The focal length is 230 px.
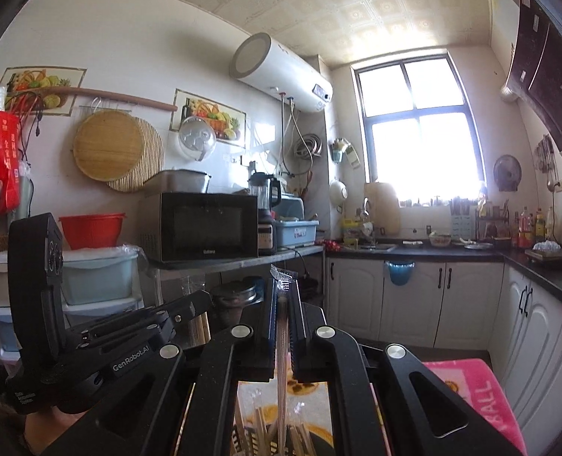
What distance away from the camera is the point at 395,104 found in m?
1.853

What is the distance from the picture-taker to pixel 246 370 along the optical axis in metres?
0.063

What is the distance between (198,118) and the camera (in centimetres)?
120.8

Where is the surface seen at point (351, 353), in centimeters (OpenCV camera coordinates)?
(2.3, 4.1, 6.4)

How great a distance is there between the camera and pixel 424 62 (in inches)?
62.01

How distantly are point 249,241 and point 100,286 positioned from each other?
1.975 feet

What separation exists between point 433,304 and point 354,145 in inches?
62.06

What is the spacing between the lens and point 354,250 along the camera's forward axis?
1505 mm

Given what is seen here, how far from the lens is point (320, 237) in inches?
68.38

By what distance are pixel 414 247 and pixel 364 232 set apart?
421mm

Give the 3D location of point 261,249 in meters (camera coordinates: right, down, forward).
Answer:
(-0.101, 0.109, 1.167)

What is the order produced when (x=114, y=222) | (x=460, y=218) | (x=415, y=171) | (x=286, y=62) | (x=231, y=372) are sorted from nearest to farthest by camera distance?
(x=231, y=372)
(x=114, y=222)
(x=286, y=62)
(x=460, y=218)
(x=415, y=171)

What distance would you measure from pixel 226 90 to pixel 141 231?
1132 millimetres

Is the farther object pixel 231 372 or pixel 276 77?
pixel 276 77

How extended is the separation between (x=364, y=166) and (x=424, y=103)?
94.2 centimetres

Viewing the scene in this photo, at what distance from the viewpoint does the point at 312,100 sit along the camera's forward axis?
5.565 ft

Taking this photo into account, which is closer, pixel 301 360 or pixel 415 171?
pixel 301 360

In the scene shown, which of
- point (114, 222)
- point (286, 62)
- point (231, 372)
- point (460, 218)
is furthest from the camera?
point (460, 218)

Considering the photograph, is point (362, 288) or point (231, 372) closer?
point (231, 372)

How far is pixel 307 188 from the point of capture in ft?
6.379

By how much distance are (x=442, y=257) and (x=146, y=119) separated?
1.855 metres

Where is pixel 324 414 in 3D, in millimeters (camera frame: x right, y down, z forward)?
(85, 364, 332)

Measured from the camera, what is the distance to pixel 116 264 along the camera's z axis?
1.972ft
